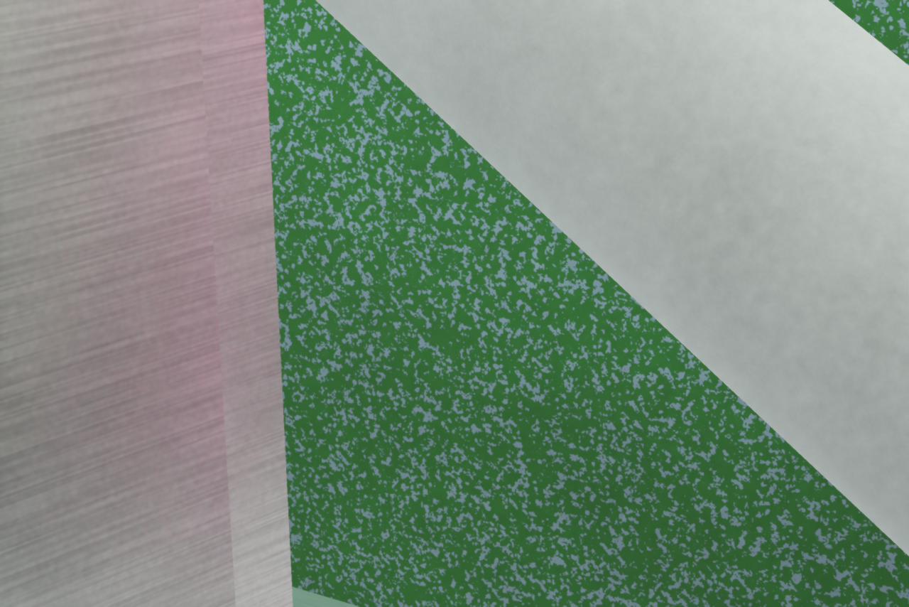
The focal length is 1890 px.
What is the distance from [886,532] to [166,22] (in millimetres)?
164

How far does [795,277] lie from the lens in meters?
0.309

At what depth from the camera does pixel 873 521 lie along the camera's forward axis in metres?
0.323

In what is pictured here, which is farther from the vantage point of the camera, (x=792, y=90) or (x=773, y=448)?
(x=773, y=448)

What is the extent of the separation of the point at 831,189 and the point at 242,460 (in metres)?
0.109

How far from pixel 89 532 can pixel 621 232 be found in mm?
130

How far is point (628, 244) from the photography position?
0.330 m

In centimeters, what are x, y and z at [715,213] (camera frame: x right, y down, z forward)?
(4.3, -1.5, 31.5)

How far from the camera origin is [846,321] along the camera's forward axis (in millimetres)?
305

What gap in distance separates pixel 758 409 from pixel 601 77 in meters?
0.064

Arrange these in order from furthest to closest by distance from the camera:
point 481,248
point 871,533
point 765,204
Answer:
point 481,248
point 871,533
point 765,204

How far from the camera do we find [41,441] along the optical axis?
222mm

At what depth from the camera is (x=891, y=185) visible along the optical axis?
0.306 meters

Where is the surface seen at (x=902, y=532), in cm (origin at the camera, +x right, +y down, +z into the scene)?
(7.4, 3.8, 31.4)

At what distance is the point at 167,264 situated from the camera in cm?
22.9

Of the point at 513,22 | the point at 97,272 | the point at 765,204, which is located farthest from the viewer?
the point at 513,22

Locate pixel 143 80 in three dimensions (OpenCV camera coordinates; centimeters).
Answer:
(-3.6, -2.6, 21.9)

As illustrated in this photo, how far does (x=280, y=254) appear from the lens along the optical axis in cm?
76.0

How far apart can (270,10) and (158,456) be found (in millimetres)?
507

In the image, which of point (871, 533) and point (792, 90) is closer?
point (792, 90)

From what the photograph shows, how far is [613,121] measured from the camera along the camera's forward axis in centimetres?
32.4

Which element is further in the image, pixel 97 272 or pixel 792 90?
pixel 792 90
